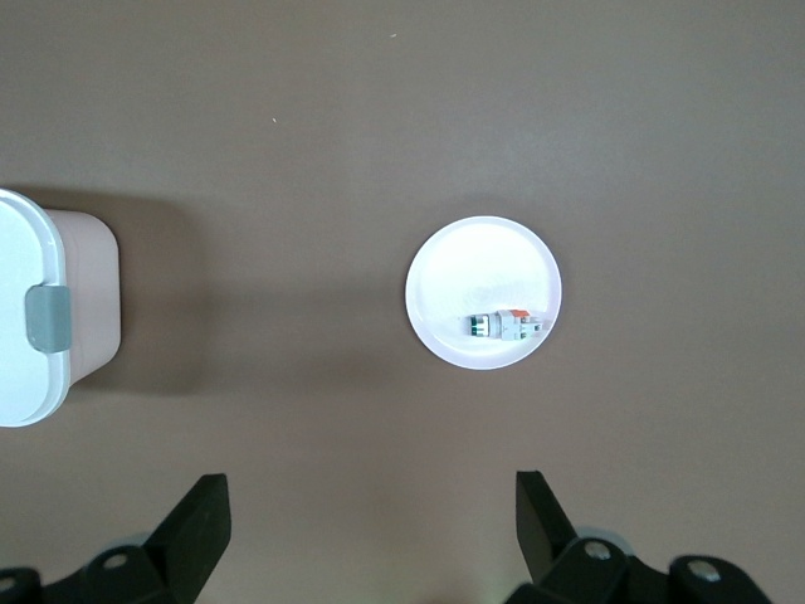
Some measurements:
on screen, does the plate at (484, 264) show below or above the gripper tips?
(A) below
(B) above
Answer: B
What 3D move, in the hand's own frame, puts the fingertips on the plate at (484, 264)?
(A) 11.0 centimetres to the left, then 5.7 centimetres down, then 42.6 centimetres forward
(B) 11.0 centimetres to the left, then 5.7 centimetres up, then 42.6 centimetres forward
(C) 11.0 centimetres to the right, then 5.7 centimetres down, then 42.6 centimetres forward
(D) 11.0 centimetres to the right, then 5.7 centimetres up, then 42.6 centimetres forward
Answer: D
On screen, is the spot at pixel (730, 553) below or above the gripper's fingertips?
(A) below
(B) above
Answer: A
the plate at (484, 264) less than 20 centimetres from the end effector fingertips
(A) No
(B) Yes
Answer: A
